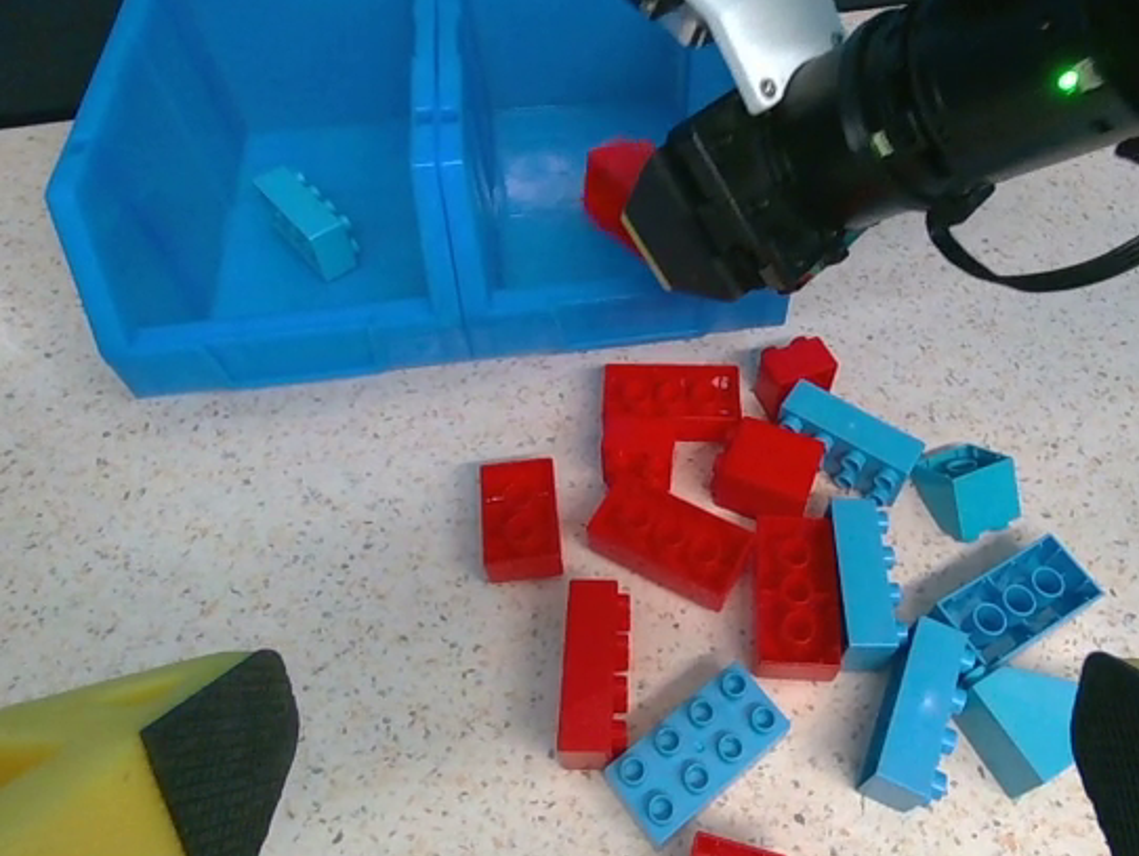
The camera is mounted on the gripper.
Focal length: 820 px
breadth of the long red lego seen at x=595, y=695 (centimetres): 2.3
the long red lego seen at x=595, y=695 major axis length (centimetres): 6.6
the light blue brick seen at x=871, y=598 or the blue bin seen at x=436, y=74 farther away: blue bin
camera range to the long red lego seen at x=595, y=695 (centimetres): 29.3
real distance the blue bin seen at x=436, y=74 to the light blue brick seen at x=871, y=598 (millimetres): 300
